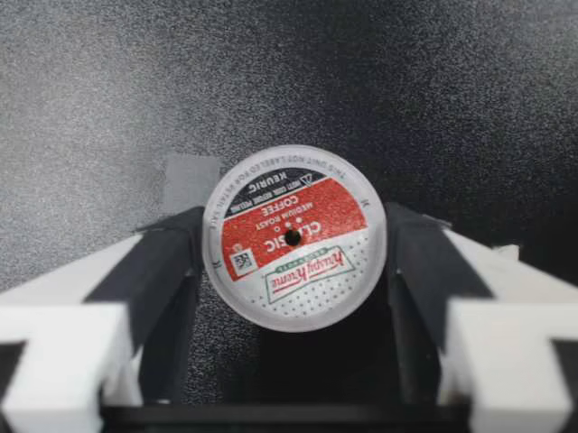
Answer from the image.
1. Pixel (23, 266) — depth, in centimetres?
approx. 19.7 cm
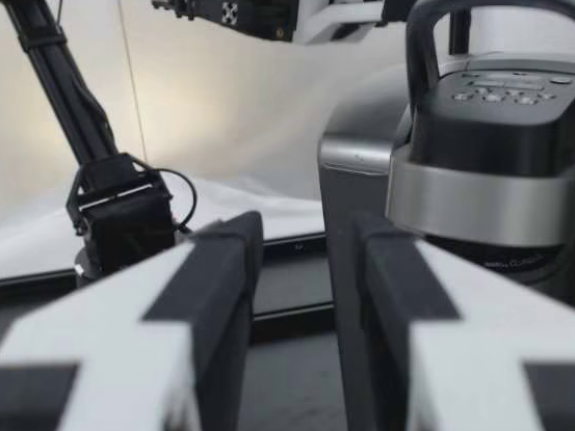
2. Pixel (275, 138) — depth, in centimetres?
approx. 104.9 cm
